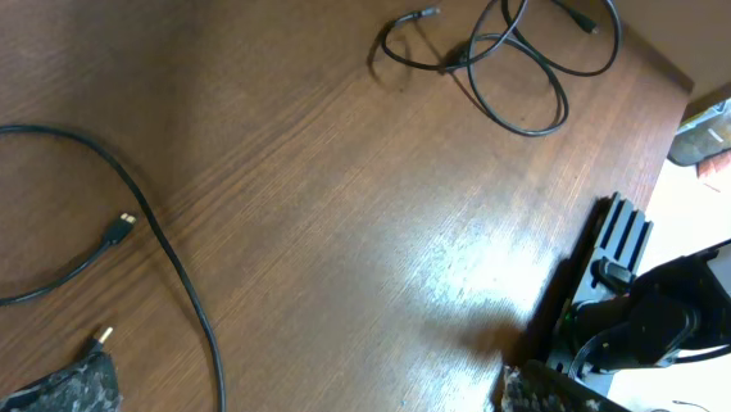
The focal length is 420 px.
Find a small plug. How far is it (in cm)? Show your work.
Location: (122, 225)
Endpoints: (106, 242), (132, 215)
Size in pixels = sqrt((132 - 106)^2 + (242 - 215)^2) = 37 px
True size ≈ 2.9 cm
Distance = focal length * true size / size in pixels = 420 * 2.9 / 37 = 32.9 cm
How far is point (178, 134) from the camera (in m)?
0.384
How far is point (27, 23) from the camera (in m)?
0.378
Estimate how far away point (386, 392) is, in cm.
36.1
